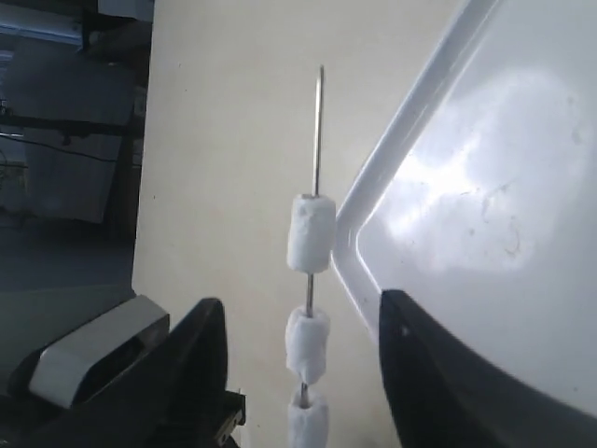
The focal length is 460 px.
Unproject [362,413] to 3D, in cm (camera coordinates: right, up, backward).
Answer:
(4.1, -13.3, -29.4)

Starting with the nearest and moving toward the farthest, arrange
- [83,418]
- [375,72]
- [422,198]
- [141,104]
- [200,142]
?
[83,418] → [422,198] → [375,72] → [200,142] → [141,104]

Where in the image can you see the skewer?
(319,121)

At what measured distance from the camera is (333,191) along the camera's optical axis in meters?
0.329

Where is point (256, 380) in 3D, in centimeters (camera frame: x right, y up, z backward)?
(-3.8, -16.2, -42.4)

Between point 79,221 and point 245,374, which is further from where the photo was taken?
point 79,221

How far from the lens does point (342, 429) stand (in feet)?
1.021

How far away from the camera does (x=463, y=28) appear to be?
232mm

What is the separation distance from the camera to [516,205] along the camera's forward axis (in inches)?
8.15

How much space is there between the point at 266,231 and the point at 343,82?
0.512 feet

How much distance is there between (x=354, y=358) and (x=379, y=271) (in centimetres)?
6.5

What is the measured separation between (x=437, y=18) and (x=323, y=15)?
0.121m

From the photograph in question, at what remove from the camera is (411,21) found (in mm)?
271

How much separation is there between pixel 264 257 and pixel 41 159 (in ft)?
4.701

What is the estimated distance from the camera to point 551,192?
194mm

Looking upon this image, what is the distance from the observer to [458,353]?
8.5 cm

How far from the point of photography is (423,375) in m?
0.086

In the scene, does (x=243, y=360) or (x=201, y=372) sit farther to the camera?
(x=243, y=360)
